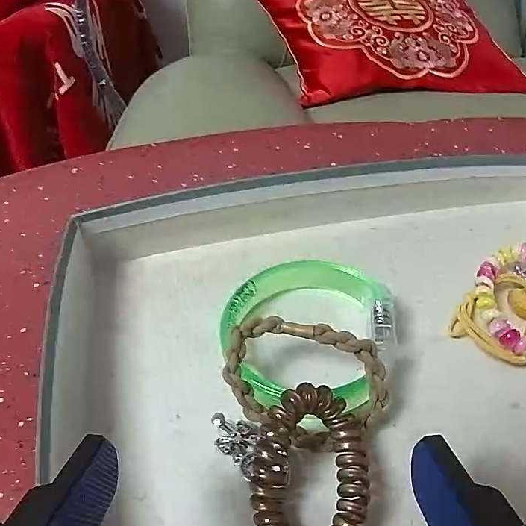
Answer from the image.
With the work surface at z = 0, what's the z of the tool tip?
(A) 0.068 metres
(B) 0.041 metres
(B) 0.041 metres

